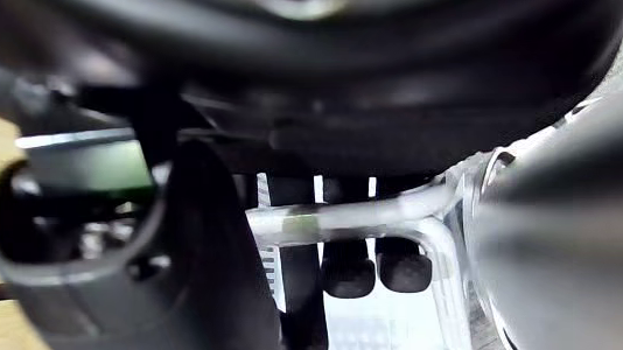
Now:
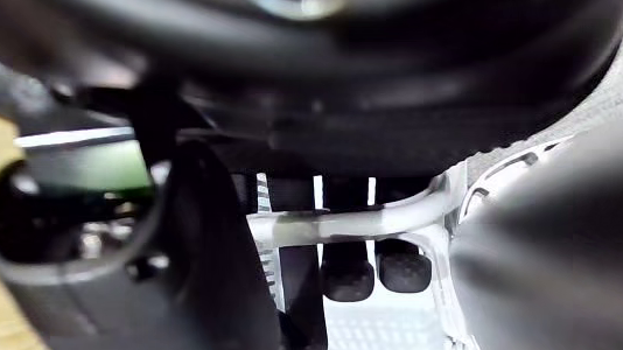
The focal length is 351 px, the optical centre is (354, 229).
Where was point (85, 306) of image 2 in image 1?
on the gripper
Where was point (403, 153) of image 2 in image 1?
on the gripper
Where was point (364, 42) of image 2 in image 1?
on the gripper
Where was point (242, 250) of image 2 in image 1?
on the gripper
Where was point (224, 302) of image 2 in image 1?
on the gripper
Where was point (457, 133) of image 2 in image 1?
on the gripper
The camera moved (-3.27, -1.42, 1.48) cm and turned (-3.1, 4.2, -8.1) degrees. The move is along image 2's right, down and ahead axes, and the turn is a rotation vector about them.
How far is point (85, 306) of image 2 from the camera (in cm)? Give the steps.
In image 1: it moves with the camera, so can't triangulate
Depth ≈ 5.1 cm
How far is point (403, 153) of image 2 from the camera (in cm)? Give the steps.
In image 1: it moves with the camera, so can't triangulate
Depth ≈ 6.9 cm
